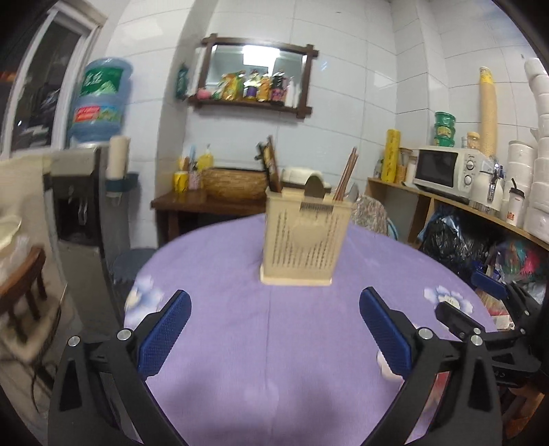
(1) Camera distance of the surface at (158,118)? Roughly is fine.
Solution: 752 mm.
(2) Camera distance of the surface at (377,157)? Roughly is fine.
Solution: 1352 mm.
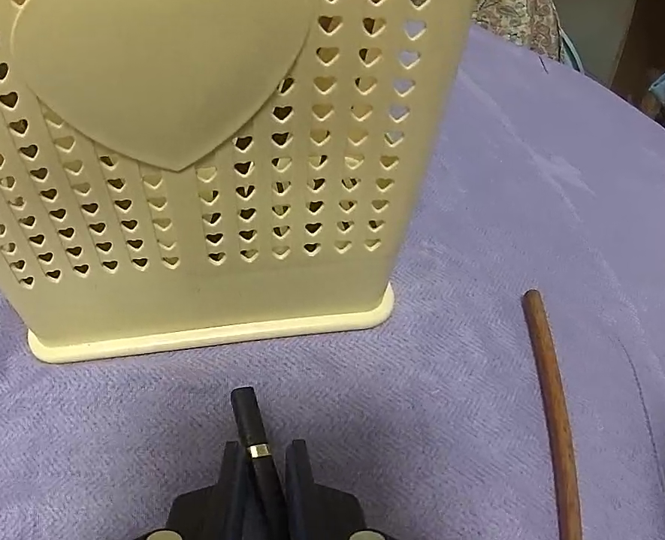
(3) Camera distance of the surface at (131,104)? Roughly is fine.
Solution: 82 mm.
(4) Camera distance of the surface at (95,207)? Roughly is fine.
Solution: 103 mm.
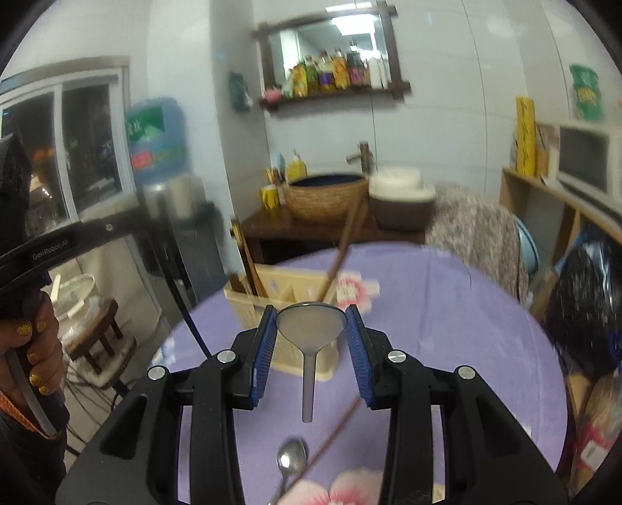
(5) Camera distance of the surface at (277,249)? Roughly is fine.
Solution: 1159 mm.
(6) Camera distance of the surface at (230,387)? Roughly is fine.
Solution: 67 mm.
